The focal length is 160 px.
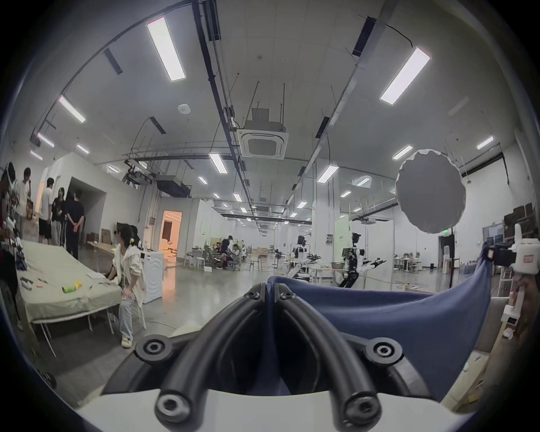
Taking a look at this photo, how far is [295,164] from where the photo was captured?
750.4 cm

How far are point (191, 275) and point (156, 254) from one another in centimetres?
274.2

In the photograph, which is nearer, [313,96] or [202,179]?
[313,96]

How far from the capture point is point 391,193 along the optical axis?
7.792 metres

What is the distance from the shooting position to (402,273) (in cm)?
661.1

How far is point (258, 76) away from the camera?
3.196 metres

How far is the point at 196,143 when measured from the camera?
602.1 cm

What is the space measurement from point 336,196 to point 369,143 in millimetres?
2759

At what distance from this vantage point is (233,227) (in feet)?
28.042

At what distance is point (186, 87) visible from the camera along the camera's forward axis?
3315 millimetres

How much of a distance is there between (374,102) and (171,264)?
30.188ft

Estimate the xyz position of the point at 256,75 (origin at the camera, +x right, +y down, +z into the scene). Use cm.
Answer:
(-36.2, -378.5, 318.0)

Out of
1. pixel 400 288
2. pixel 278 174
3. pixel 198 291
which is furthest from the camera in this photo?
pixel 278 174

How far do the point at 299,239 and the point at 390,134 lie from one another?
5.205 meters

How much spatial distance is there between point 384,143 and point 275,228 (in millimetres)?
6761

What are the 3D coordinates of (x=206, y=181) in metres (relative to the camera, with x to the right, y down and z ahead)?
(-3.669, -2.055, 8.628)

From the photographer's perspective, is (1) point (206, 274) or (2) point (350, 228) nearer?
(2) point (350, 228)

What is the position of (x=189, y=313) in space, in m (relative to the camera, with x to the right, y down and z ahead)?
(-1.265, 1.512, 2.006)

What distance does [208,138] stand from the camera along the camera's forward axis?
18.903 feet

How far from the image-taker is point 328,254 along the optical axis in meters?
6.103

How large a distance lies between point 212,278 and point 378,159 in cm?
843.6

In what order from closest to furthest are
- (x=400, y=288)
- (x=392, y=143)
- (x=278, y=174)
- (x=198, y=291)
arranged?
(x=198, y=291), (x=400, y=288), (x=392, y=143), (x=278, y=174)

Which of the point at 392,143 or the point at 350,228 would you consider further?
the point at 392,143
